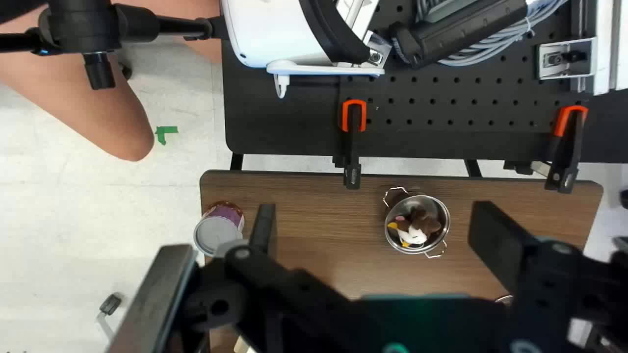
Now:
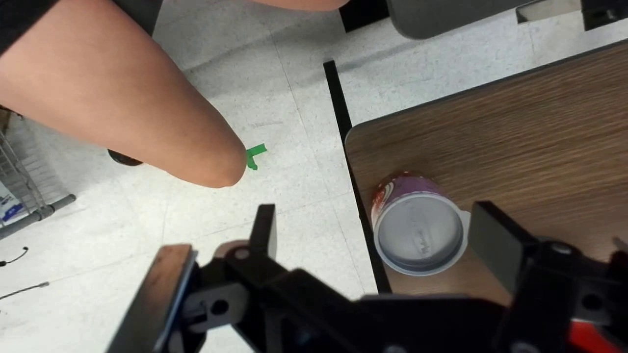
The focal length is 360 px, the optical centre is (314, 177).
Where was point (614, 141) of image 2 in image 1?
[329, 218]
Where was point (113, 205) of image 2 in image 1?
[19, 132]
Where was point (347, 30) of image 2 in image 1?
hidden
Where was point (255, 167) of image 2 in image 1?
[164, 143]
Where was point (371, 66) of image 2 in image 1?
hidden
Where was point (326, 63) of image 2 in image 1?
hidden
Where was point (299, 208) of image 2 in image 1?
[191, 186]
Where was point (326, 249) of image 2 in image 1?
hidden
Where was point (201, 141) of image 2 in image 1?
[120, 126]
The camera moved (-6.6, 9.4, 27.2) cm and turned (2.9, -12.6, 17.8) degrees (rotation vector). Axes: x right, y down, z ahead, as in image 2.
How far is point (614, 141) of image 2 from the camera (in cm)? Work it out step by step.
Same point in image 1: (329, 218)
Lens distortion: small
Without the rotation = (329, 218) rotated by (-2.9, 12.6, -17.8) degrees = (425, 219)
Parallax in x = 425 - 614 = -189 px
Pixels from centre = 425 - 314 = 111 px
Depth = (focal length * move right - pixels from centre * move ahead) / parallax = (360 * (-6.6) - 111 * 27.2) / (-189) = (-2376 - 3019.2) / (-189) = -5395.2 / (-189) = 28.5 cm
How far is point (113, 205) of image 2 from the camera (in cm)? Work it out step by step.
Same point in image 1: (19, 132)
Lens distortion: small
Without the rotation = (19, 132) rotated by (-2.9, 12.6, -17.8) degrees = (135, 224)
Parallax in x = 135 - 113 = 22 px
Pixels from centre = 135 - 314 = -179 px
Depth = (focal length * move right - pixels from centre * move ahead) / parallax = (360 * (-6.6) - (-179) * 27.2) / 22 = (-2376 - (-4868.8)) / 22 = 2492.8 / 22 = 113.3 cm
